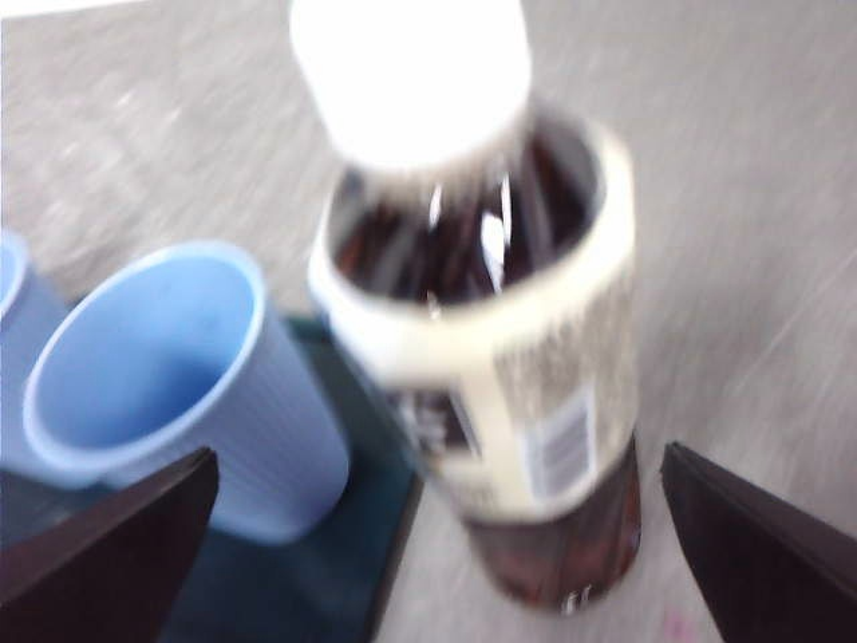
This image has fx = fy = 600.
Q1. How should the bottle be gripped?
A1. Grip it firmly around the body and keep it upright.

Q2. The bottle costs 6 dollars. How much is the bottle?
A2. The bottle costs 6 dollars.

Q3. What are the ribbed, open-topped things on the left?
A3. Blue cups

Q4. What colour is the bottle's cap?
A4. White

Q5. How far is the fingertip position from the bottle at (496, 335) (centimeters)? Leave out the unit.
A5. 4.4

